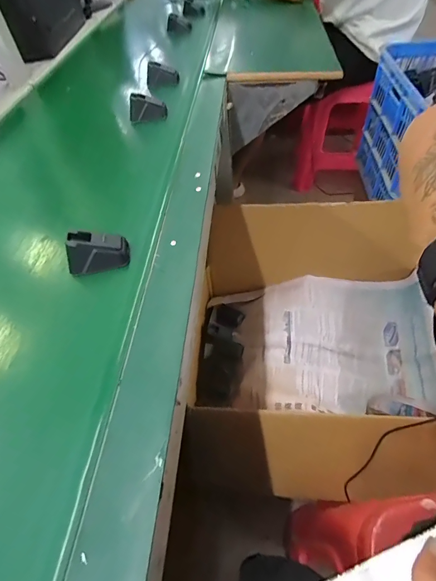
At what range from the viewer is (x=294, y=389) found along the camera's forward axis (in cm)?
69.9

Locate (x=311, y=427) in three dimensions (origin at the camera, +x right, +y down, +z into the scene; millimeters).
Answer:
(166, 241, 601)

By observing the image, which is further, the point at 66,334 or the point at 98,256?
the point at 66,334

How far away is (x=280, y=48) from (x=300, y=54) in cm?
7.4

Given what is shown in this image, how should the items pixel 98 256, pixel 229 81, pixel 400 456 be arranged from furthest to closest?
pixel 229 81 → pixel 400 456 → pixel 98 256

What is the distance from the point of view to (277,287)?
0.841 meters

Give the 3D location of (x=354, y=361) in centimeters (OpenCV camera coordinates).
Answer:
(29.8, 15.3, 74.2)

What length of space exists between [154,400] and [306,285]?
1.916 ft

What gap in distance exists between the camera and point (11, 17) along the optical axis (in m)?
0.748

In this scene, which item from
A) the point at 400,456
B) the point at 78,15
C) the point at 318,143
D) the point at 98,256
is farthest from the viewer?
the point at 318,143

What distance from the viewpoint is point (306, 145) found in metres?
1.476

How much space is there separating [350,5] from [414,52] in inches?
17.72

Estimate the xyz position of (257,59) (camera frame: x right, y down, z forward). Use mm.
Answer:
(139, -814, 1202)

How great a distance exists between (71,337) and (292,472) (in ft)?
2.869

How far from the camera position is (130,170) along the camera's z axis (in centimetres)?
117.9

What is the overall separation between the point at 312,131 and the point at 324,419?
123.9 cm

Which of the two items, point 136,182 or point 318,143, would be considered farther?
point 318,143

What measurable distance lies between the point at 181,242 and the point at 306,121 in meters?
1.273

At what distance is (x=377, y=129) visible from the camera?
887 mm

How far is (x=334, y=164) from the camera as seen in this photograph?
1.444 m

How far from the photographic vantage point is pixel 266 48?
3.820ft

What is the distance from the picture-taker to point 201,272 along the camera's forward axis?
0.822m

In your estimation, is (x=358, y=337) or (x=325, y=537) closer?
(x=325, y=537)
